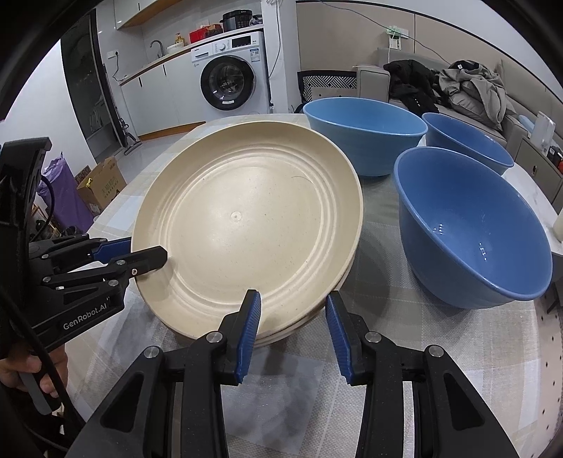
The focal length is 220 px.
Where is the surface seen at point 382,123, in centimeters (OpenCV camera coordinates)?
(16.0, -21.1, 31.4)

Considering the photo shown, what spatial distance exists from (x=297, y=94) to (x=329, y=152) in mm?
2112

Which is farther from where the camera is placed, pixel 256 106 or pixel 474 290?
pixel 256 106

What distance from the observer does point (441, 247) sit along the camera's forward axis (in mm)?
110

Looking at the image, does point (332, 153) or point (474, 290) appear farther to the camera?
point (332, 153)

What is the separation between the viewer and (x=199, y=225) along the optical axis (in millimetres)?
185

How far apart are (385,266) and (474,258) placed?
0.119 metres

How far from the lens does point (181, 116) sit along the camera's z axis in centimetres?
185.1

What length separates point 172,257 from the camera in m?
0.173

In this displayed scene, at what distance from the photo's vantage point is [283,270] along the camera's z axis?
162mm

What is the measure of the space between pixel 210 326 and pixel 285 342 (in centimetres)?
6.3

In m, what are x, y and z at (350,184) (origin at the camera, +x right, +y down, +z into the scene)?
(0.043, -0.043, 0.150)

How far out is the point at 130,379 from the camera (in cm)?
4.6

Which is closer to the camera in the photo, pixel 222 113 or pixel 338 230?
pixel 338 230

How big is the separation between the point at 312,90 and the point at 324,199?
2291 millimetres

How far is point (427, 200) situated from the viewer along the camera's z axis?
0.200m

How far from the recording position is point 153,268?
0.488ft

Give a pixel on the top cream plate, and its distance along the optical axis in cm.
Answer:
(245, 218), 18.4 cm
